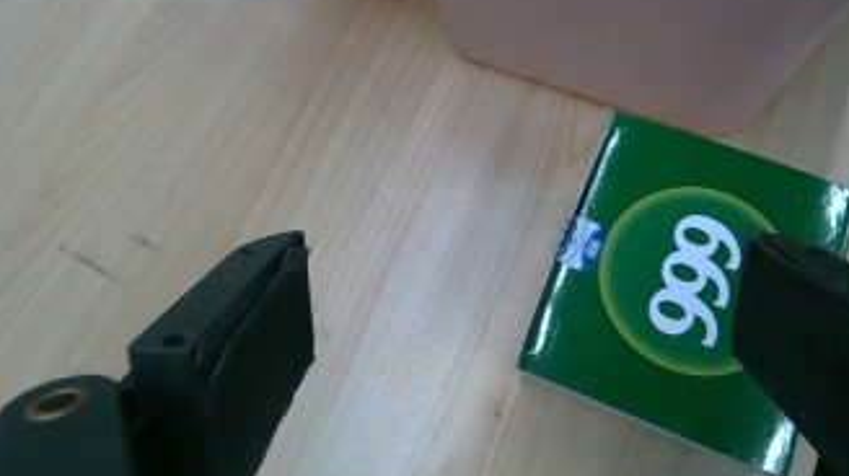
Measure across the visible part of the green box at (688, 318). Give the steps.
Physical span ~ 8.3 cm
Endpoints: (651, 422), (747, 157)
Span in pixels = sqrt((747 - 651)**2 + (422 - 157)**2) = 282 px
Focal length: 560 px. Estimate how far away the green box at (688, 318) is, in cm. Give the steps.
Depth = focal length * physical span / span in pixels = 560 * 8.3 / 282 = 16.5 cm
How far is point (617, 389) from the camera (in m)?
0.15
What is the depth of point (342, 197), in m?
0.26
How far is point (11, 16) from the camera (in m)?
0.31
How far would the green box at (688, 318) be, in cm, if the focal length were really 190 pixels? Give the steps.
Depth = focal length * physical span / span in pixels = 190 * 8.3 / 282 = 5.6 cm
